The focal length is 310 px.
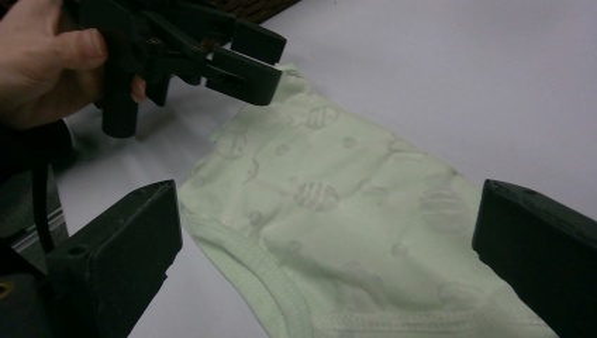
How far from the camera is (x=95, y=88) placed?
0.227 m

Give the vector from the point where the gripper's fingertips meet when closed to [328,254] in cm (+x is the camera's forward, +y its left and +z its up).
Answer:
(2.9, -0.5, -3.3)

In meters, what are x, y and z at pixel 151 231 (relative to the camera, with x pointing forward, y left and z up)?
(0.074, 0.036, -0.015)

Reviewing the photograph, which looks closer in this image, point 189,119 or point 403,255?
point 403,255

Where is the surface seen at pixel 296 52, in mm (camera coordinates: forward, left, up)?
(283, 2, 107)

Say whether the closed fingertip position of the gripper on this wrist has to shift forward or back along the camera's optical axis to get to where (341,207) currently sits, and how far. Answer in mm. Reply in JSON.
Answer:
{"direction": "forward", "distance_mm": 43}

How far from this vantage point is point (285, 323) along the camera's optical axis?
0.133 meters

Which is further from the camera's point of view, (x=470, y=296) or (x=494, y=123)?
(x=494, y=123)

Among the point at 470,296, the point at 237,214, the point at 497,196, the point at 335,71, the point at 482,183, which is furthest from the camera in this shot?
the point at 335,71

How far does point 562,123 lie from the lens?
16.8cm

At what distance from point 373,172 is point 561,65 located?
0.149 metres

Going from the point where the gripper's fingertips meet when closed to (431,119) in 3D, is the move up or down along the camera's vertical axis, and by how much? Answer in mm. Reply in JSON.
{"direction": "up", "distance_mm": 37}

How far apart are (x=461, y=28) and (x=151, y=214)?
0.898 feet

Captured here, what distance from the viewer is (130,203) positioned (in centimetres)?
7.5

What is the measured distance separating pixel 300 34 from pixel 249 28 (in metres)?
0.087

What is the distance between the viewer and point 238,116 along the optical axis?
21.7 cm

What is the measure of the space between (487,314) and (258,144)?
5.88 inches

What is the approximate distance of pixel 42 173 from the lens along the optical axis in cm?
24.8

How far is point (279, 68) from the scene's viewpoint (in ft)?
0.761

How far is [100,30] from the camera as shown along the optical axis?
17.7cm

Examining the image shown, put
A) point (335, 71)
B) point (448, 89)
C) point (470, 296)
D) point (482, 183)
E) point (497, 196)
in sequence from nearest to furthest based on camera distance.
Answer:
point (497, 196) < point (470, 296) < point (482, 183) < point (448, 89) < point (335, 71)

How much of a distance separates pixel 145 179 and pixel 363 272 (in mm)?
165

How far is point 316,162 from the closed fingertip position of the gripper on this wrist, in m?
0.069

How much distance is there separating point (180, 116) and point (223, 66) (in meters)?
0.107

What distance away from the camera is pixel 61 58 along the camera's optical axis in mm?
187

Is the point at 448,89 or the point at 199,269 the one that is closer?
the point at 199,269

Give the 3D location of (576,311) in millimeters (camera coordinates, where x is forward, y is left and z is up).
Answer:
(62, -56, -29)
